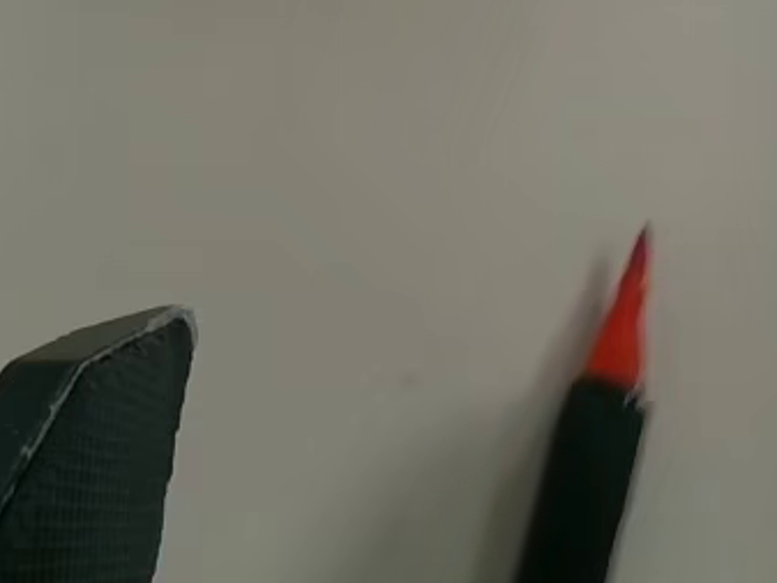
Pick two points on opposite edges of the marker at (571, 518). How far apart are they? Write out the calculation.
Real span ≈ 1.2 cm
Edge pixels: (534, 510), (619, 530)
Apparent span = sqrt((619 - 534)^2 + (530 - 510)^2) = 87 px
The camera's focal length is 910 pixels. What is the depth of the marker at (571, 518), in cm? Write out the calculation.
Depth = focal length * real span / apparent span = 910 * 1.2 / 87 = 12.6 cm
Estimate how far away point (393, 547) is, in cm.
13.1
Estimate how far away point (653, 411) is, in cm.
14.1
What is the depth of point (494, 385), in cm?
14.2
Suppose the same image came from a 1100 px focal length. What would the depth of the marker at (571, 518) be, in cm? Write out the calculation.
Depth = focal length * real span / apparent span = 1100 * 1.2 / 87 = 15.2 cm
